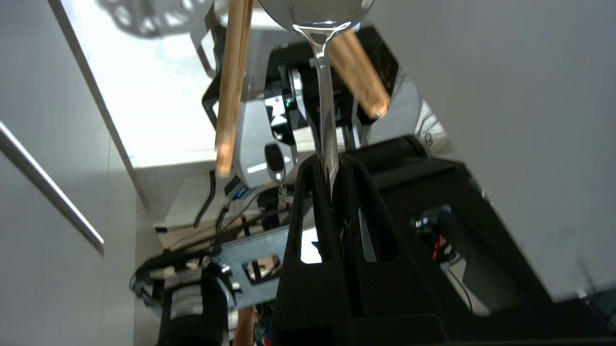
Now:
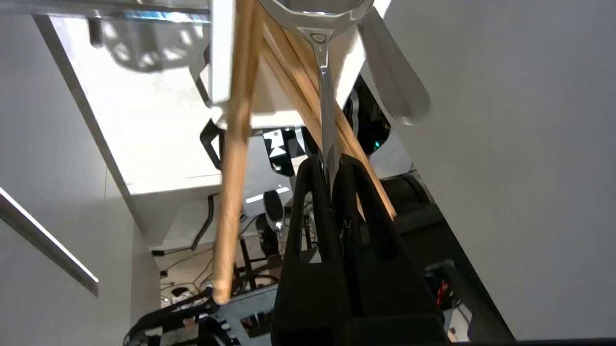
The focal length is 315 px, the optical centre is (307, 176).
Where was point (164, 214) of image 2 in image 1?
[166, 189]
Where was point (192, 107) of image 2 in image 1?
[192, 77]
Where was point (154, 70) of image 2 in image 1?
[156, 36]
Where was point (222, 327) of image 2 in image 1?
[224, 270]
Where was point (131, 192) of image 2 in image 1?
[133, 165]
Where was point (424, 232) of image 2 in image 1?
[422, 182]
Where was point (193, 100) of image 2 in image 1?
[194, 69]
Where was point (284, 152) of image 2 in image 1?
[285, 120]
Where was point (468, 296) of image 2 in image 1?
[465, 240]
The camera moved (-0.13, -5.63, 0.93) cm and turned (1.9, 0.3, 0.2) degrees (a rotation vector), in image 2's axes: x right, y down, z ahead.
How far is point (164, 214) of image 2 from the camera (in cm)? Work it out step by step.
Same point in image 1: (166, 189)
Lens distortion: small
Corrected for the turn = (166, 189) rotated by (-1.9, -0.3, -0.2) degrees = (164, 200)
Disparity in y = 200 - 214 = -14 px
Pixels from centre = 200 - 176 = 24 px
Depth = (focal length * move down - pixels from centre * move ahead) / disparity = (315 * (-5.63) - 24 * 0.93) / (-14) = (-1773.45 - 22.32) / (-14) = -1795.77 / (-14) = 128.3 cm
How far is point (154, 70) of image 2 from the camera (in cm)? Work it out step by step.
Same point in image 1: (156, 36)
Lens distortion: small
Corrected for the turn = (156, 36) rotated by (-1.9, -0.3, -0.2) degrees = (156, 49)
Disparity in y = 49 - 70 = -21 px
Pixels from centre = 49 - 176 = -127 px
Depth = (focal length * move down - pixels from centre * move ahead) / disparity = (315 * (-5.63) - (-127) * 0.93) / (-21) = (-1773.45 - (-118.11)) / (-21) = -1655.34 / (-21) = 78.8 cm
